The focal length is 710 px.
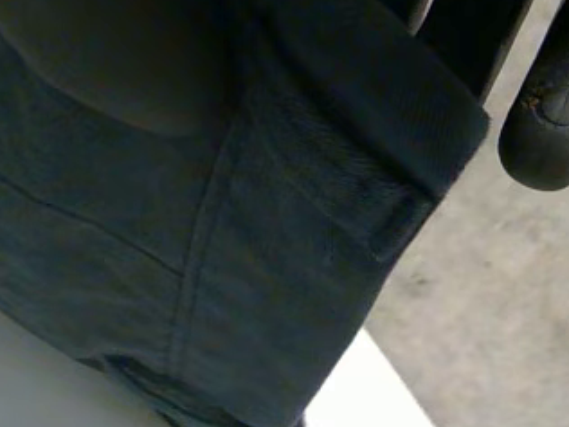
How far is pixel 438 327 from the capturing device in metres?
0.704

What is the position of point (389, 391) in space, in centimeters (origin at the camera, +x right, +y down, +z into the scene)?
(10.2, 17.1, 69.1)

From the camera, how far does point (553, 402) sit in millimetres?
661

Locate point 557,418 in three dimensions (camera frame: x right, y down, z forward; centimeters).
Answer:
(25.6, 19.2, 66.0)

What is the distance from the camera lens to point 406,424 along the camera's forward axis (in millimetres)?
674

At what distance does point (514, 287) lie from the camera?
2.198 feet

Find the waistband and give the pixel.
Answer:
[353,128]

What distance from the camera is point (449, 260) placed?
0.696 m

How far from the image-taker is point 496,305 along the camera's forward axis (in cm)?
67.9

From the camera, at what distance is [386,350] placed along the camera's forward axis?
28.62 inches

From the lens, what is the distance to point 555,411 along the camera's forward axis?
66.0cm
